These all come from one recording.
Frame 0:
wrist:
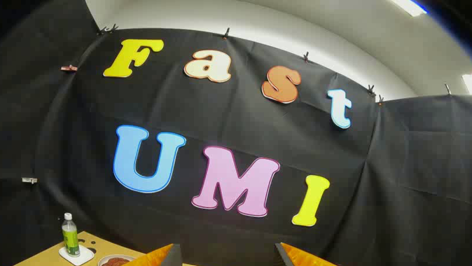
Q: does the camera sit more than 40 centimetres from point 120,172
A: Yep.
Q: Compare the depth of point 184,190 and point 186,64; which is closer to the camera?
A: Point 184,190.
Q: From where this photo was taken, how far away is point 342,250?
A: It's 76.2 centimetres away.
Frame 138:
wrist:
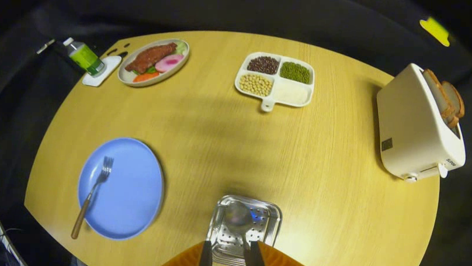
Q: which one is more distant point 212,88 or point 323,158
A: That would be point 212,88.
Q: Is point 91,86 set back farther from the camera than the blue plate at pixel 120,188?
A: Yep.
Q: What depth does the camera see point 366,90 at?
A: 38.0 centimetres.
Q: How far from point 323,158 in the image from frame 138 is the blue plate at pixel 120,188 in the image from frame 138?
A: I get 37.7 centimetres.
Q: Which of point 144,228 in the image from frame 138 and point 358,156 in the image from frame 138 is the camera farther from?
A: Point 358,156 in the image from frame 138 is deeper.
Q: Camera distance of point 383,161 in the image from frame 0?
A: It's roughly 87.5 centimetres from the lens.
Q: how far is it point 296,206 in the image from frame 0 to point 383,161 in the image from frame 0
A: Best guess: 62.5 centimetres.
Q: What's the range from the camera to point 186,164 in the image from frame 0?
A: It's roughly 80.8 centimetres from the lens.
